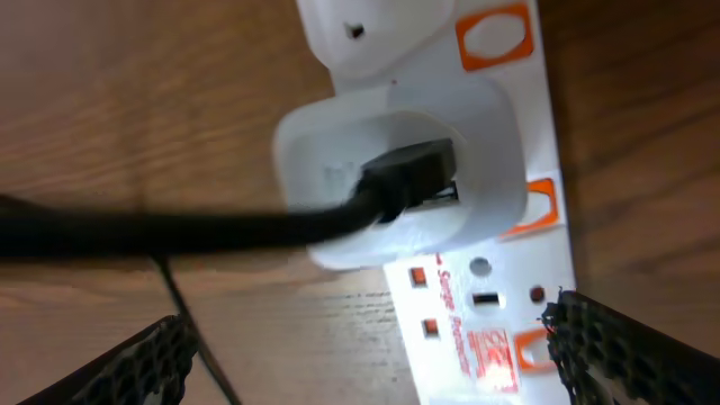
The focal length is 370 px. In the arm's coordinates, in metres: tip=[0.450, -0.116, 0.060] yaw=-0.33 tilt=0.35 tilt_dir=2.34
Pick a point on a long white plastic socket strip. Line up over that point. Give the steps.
Long white plastic socket strip: pixel (466, 290)
Going straight down, the gripper lands at: (395, 261)
Error right in the image ≈ 0.027 m
Error up in the image ≈ -0.008 m
Image right, in the arm's axes = (cos(yaw), sin(yaw)) = (cos(-0.33), sin(-0.33)) = (0.946, -0.324)
Image up, in the arm's axes = (-sin(yaw), cos(yaw)) = (0.324, 0.946)
Move = error right × image right + error up × image up = 0.027 × (0.946, -0.324) + (-0.008) × (0.324, 0.946) = (0.023, -0.016) m
Goal = tip + move = (0.450, -0.116) + (0.023, -0.016) = (0.473, -0.132) m
Length of the move = √(0.023² + (-0.016)²) = 0.028 m
Lined up before moving (within 0.02 m)? 0.028 ≥ 0.02, so no
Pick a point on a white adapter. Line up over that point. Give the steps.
White adapter: pixel (343, 129)
Going straight down, the gripper lands at: (395, 261)
Error right in the image ≈ -0.007 m
Error up in the image ≈ 0.051 m
Image right, in the arm's axes = (cos(yaw), sin(yaw)) = (cos(-0.33), sin(-0.33)) = (0.946, -0.324)
Image up, in the arm's axes = (-sin(yaw), cos(yaw)) = (0.324, 0.946)
Move = error right × image right + error up × image up = -0.007 × (0.946, -0.324) + 0.051 × (0.324, 0.946) = (0.010, 0.051) m
Goal = tip + move = (0.450, -0.116) + (0.010, 0.051) = (0.460, -0.065) m
Length of the move = √(0.010² + 0.051²) = 0.052 m
Lined up before moving (within 0.02 m)? 0.052 ≥ 0.02, so no
